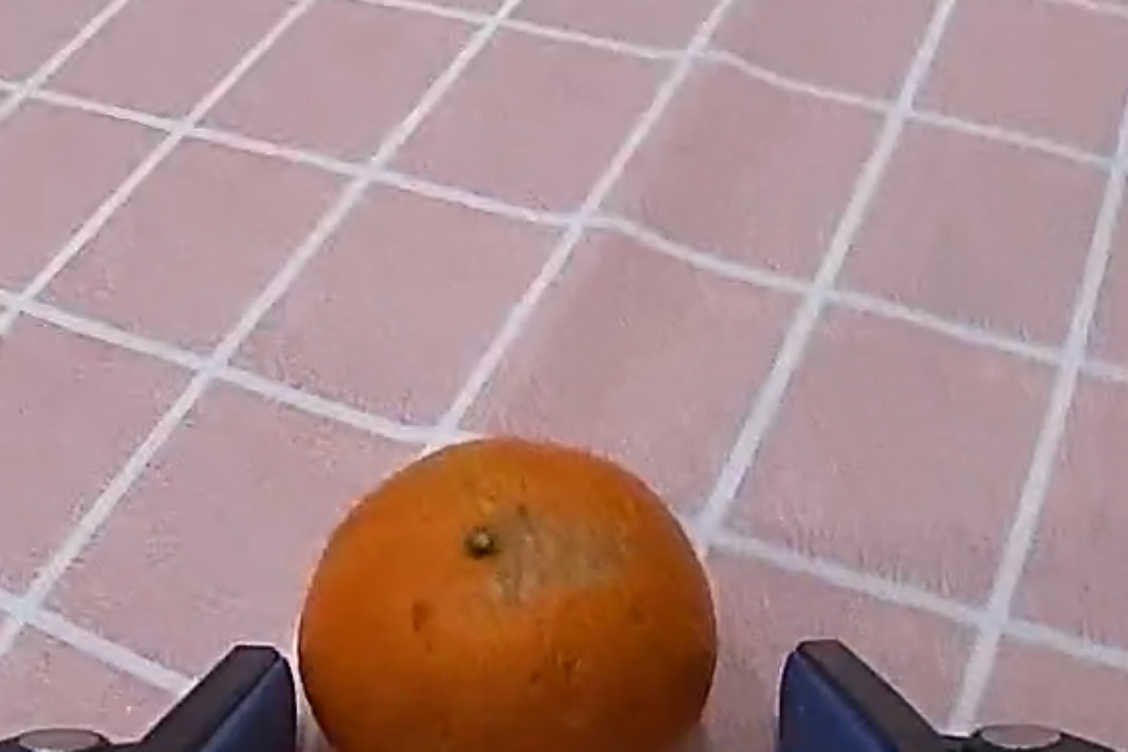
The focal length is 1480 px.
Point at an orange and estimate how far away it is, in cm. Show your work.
Position in the image: (509, 640)
Edge pixels: (297, 640), (717, 640)
Size in pixels = 717 - 297 = 420 px
Real size ≈ 4.2 cm
Depth = focal length · real size / size in pixels = 1480 · 4.2 / 420 = 14.8 cm
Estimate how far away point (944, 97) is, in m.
0.24
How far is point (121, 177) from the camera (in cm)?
24.4
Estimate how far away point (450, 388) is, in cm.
20.5
